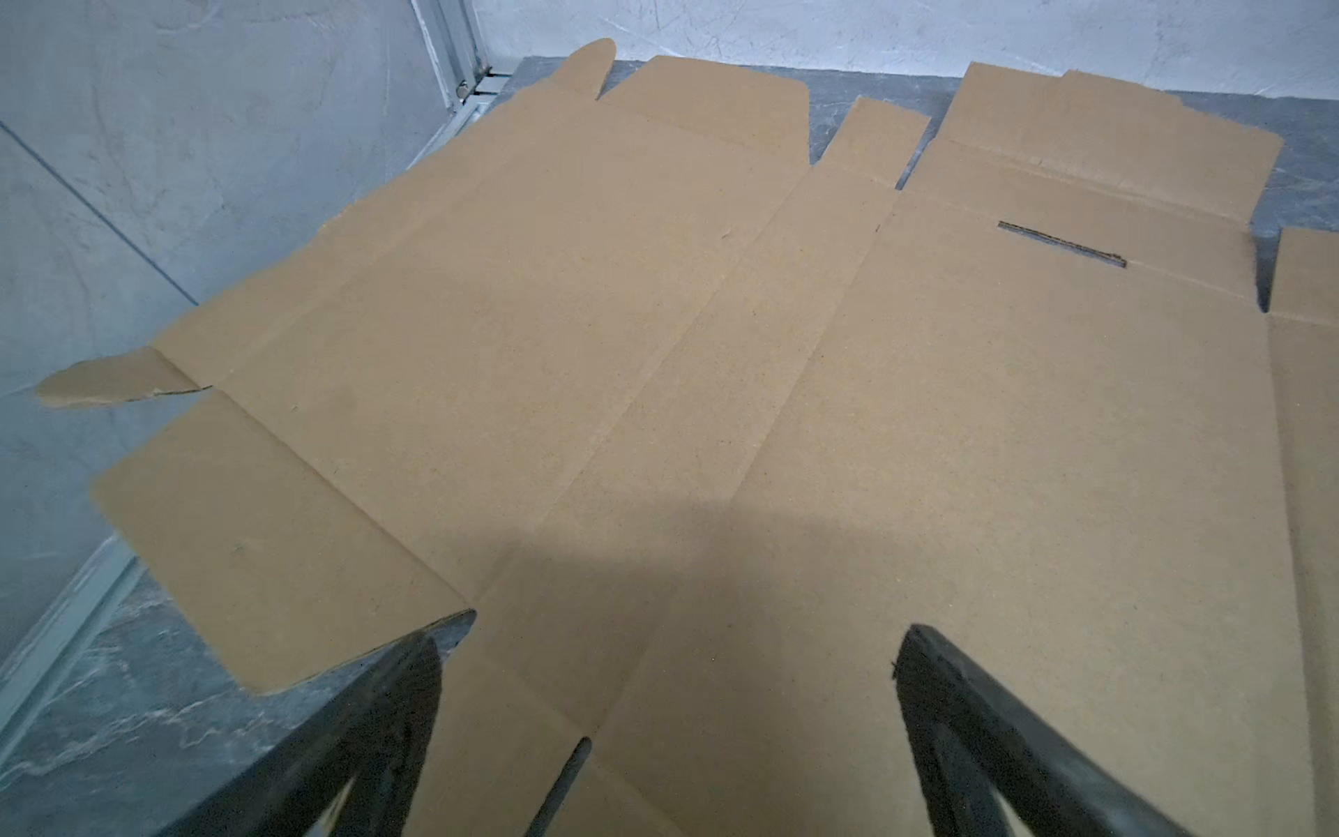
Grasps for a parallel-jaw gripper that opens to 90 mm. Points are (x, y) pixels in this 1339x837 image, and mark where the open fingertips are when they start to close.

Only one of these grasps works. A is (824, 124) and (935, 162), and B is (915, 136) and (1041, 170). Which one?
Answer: A

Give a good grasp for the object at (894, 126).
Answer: [[832, 124], [926, 160]]

